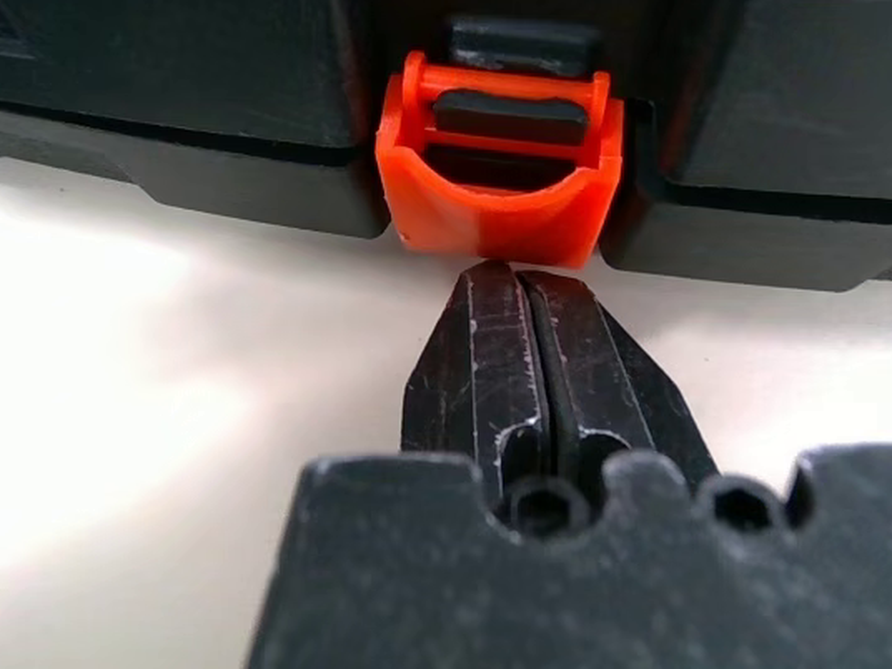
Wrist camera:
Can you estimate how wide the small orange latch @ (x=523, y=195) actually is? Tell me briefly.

The span of the small orange latch @ (x=523, y=195) from edge to edge is 2.6cm.

